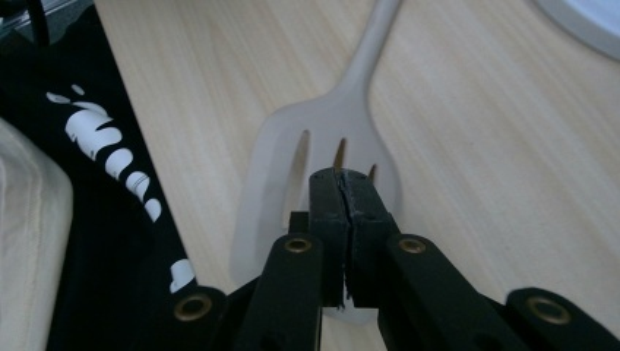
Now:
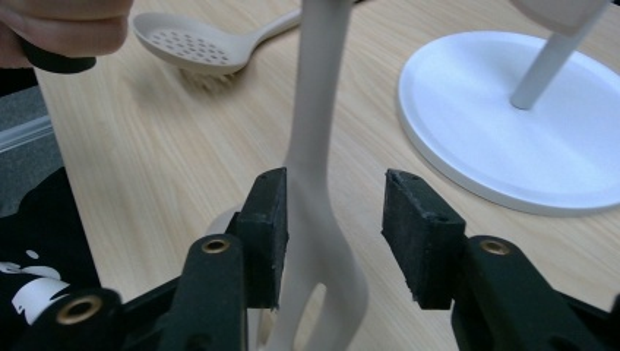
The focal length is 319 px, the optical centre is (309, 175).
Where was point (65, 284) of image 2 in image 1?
[109, 118]
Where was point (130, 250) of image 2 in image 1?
[164, 89]
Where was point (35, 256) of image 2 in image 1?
[81, 92]
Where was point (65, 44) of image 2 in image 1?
out of view
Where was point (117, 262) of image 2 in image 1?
[152, 100]
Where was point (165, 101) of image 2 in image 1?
out of view
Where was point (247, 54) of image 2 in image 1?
out of view
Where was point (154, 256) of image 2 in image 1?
[188, 97]
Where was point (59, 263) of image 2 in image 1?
[103, 101]
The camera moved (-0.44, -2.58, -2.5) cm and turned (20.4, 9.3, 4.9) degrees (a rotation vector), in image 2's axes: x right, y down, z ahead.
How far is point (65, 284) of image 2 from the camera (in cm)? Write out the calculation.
In image 1: (109, 118)
Lens distortion: small
Corrected for the turn = (109, 118) rotated by (-20.4, -9.3, -4.9) degrees = (25, 255)
Disparity in x = 25 - 65 = -40 px
Pixels from centre = 25 - 309 = -284 px
Depth = (focal length * move right - pixels from centre * move ahead) / disparity = (319 * (-0.44) - (-284) * (-2.5)) / (-40) = (-140.36 - 710) / (-40) = -850.36 / (-40) = 21.3 cm
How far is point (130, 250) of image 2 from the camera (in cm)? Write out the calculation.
In image 1: (164, 89)
Lens distortion: small
Corrected for the turn = (164, 89) rotated by (-20.4, -9.3, -4.9) degrees = (98, 218)
Disparity in x = 98 - 130 = -32 px
Pixels from centre = 98 - 309 = -211 px
Depth = (focal length * move right - pixels from centre * move ahead) / disparity = (319 * (-0.44) - (-211) * (-2.5)) / (-32) = (-140.36 - 527.5) / (-32) = -667.86 / (-32) = 20.9 cm
